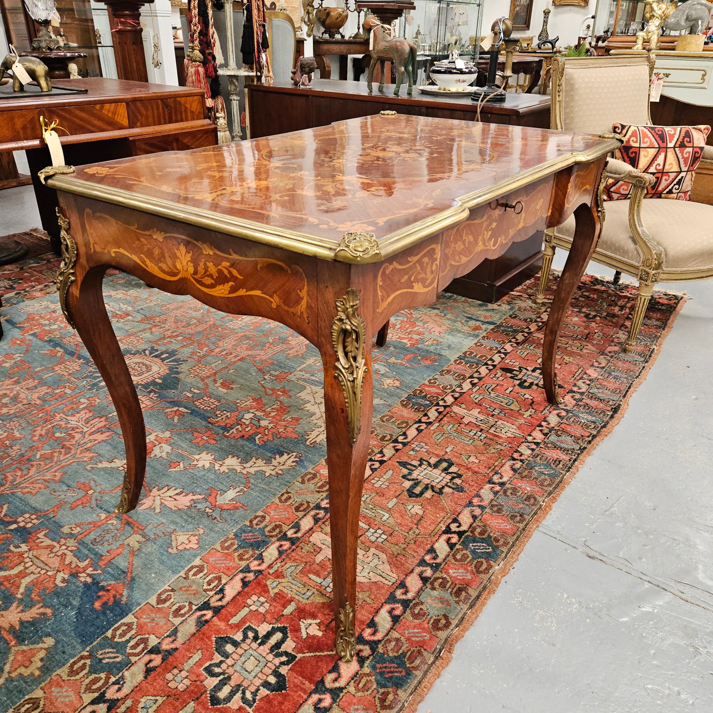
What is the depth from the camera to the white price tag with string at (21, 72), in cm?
275.4
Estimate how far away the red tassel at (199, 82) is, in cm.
338.7
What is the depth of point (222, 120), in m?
3.344
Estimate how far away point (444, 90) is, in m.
3.316
